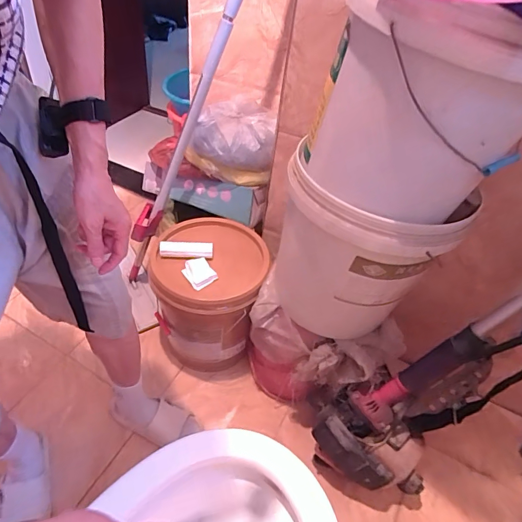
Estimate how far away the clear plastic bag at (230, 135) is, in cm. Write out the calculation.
Opposite edges: (185, 152), (274, 152)
Real span: about 25.0 cm
Apparent span = 274 - 185 = 89 px
Focal length: about 390 px
Depth = focal length * real span / apparent span = 390 * 25.0 / 89 = 109.6 cm
